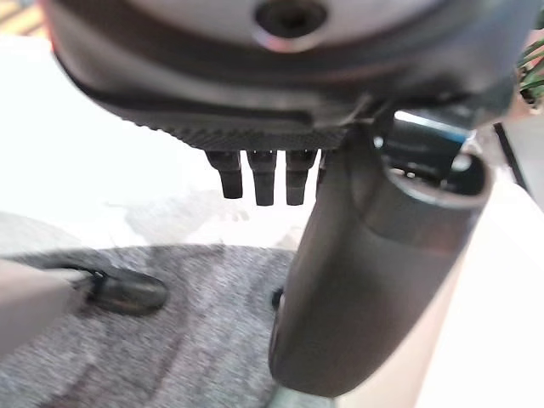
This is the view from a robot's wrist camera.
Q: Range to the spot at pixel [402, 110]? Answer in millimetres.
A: 53 mm or so.
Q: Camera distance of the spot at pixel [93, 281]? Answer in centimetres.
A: The camera is 43.0 cm from the spot at pixel [93, 281].
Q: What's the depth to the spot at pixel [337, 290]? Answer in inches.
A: The spot at pixel [337, 290] sits about 2.8 in away.
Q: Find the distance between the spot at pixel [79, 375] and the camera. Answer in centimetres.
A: 42.5 cm or so.
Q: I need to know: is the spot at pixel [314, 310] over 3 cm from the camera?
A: yes
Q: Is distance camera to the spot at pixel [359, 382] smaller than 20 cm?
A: yes
